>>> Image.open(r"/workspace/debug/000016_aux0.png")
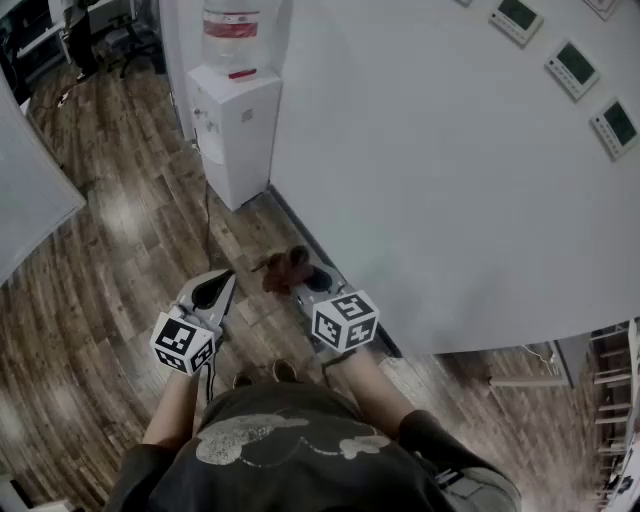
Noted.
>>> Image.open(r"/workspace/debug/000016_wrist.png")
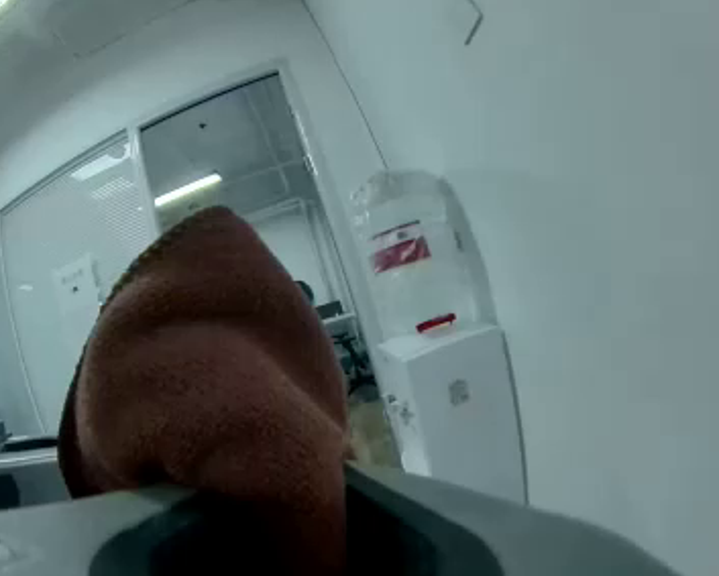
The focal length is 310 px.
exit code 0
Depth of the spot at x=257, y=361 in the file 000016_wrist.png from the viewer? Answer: 85 mm
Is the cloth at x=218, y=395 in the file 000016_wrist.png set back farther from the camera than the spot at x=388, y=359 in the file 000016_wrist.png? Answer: No
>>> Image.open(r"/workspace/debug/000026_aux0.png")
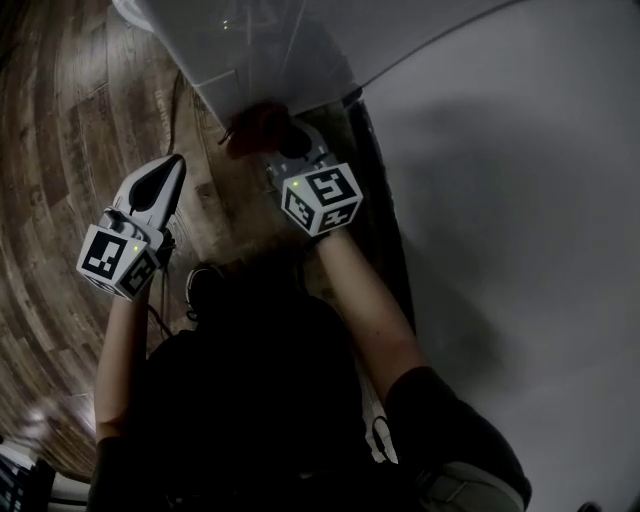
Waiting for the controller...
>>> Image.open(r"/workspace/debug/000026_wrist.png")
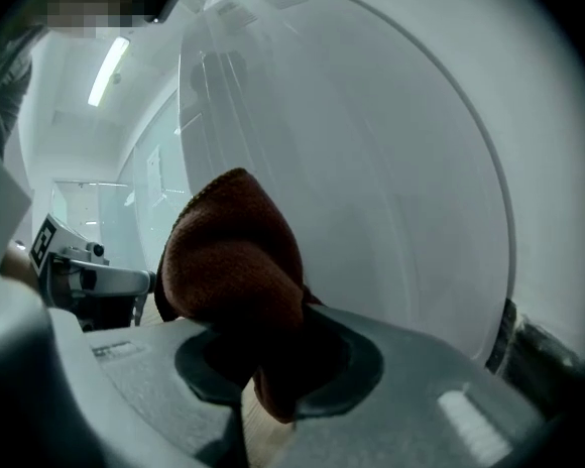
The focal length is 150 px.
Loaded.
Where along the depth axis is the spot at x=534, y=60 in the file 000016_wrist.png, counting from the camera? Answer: 395 mm
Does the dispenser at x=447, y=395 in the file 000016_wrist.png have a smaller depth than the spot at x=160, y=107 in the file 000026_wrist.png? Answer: Yes
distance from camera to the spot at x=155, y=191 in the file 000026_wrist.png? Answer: 1229 mm
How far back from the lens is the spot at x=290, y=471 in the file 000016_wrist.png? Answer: 73 mm
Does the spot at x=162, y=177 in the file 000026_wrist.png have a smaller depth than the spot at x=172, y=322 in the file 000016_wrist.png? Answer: No
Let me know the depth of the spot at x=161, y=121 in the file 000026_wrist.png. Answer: 1189 mm
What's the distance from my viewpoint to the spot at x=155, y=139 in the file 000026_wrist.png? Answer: 1223 mm
